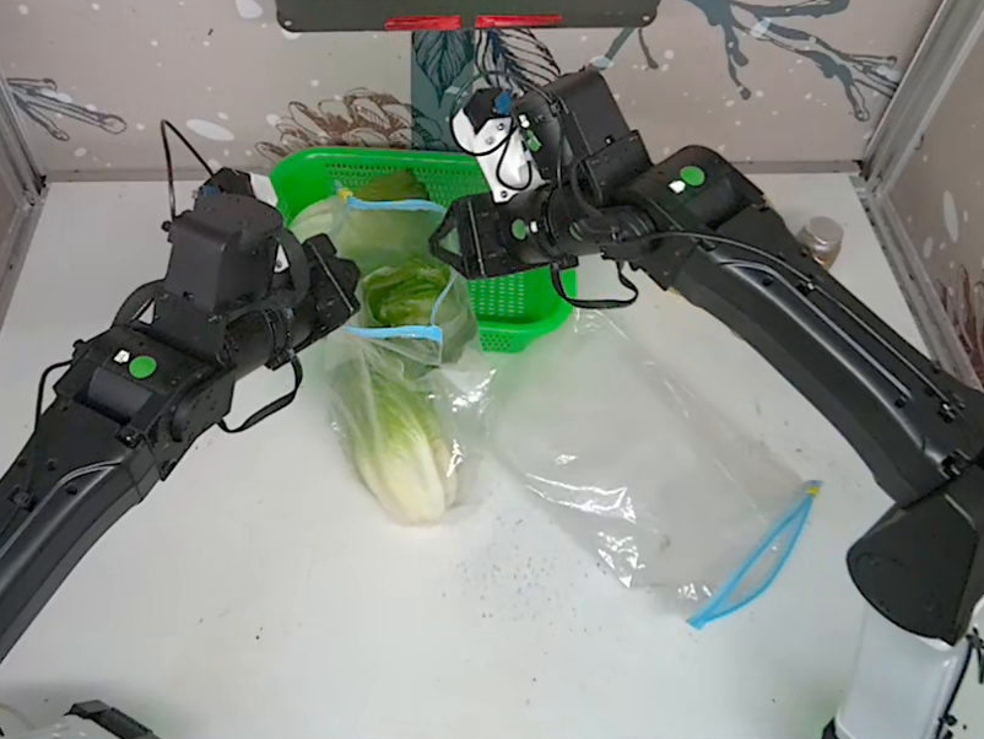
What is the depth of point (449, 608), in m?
0.869
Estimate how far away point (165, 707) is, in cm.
81.2
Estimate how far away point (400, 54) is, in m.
1.165
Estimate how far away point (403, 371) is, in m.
0.783
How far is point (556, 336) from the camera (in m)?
0.994
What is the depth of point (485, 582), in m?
0.878
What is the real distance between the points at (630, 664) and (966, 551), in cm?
45.6
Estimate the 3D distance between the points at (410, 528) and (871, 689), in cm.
42.8
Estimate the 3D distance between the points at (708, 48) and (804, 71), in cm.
14.0
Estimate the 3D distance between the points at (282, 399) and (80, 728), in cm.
27.7
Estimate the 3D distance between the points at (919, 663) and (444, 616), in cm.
43.0
